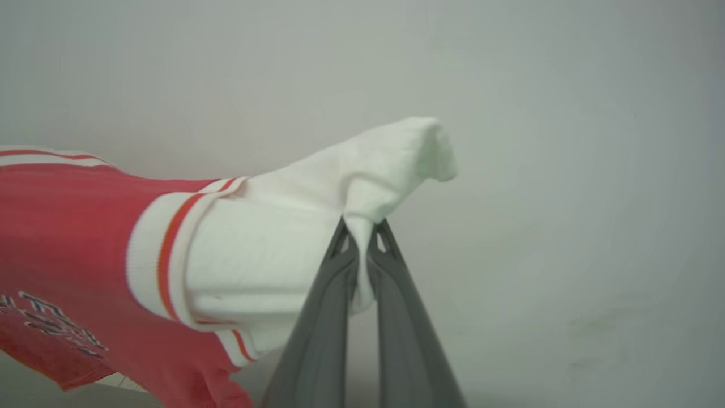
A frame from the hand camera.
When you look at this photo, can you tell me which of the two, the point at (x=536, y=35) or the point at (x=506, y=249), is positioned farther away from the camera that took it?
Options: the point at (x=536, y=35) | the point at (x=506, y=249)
the point at (x=506, y=249)
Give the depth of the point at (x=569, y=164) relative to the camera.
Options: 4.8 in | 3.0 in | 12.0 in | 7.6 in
12.0 in
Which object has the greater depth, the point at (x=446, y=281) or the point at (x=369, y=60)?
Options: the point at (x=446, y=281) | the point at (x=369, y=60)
the point at (x=446, y=281)
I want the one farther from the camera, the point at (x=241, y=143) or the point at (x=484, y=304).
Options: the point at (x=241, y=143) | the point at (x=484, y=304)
the point at (x=484, y=304)
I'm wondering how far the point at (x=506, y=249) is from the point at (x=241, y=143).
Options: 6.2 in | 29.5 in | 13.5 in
13.5 in
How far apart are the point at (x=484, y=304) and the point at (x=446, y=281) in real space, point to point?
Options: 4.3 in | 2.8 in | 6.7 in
2.8 in
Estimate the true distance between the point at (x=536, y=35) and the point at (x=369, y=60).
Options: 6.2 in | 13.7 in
6.2 in
